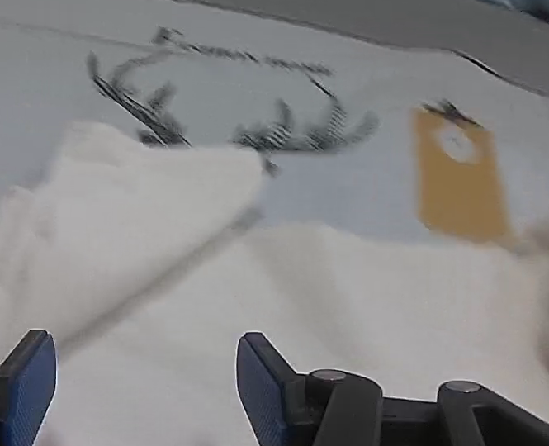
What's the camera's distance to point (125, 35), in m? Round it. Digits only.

0.41

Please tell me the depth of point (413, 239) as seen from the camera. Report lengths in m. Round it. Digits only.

0.33

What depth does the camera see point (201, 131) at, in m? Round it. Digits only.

0.35

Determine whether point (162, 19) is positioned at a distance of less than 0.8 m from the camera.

Yep

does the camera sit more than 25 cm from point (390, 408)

Nope

